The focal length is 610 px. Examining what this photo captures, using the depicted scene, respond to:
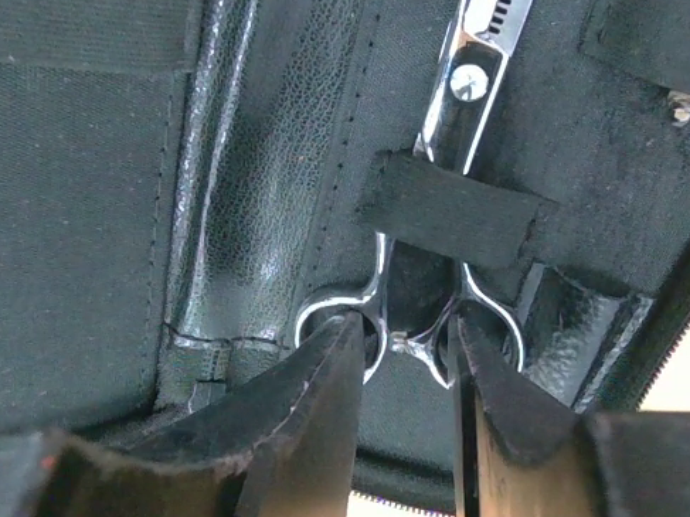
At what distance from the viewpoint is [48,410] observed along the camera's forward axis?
0.151 m

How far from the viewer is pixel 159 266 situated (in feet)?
0.465

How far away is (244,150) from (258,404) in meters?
0.059

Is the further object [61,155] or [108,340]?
[108,340]

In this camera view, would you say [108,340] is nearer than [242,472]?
No

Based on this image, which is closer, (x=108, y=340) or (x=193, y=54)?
(x=193, y=54)

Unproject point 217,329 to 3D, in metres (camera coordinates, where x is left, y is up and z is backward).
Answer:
(0.030, -0.017, -0.152)

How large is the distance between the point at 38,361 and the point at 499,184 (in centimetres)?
10.8

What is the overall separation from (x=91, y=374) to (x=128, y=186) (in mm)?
50

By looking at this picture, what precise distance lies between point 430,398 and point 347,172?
0.223ft

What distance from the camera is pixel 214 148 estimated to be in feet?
0.423

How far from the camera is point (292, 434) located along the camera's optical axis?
0.271ft

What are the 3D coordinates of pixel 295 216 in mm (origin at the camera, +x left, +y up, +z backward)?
(10, 9, -136)

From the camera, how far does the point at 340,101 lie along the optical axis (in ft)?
0.401

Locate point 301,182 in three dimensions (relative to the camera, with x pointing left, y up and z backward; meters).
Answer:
(0.009, 0.016, -0.132)

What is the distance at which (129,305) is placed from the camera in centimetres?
14.5

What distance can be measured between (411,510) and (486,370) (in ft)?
0.330

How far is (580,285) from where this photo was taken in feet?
0.433

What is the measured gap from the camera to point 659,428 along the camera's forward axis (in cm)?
3.2

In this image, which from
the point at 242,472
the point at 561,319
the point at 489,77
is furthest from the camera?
the point at 561,319

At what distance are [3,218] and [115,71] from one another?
36 mm

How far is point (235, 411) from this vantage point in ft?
0.289

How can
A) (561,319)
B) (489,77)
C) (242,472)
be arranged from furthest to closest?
(561,319), (489,77), (242,472)
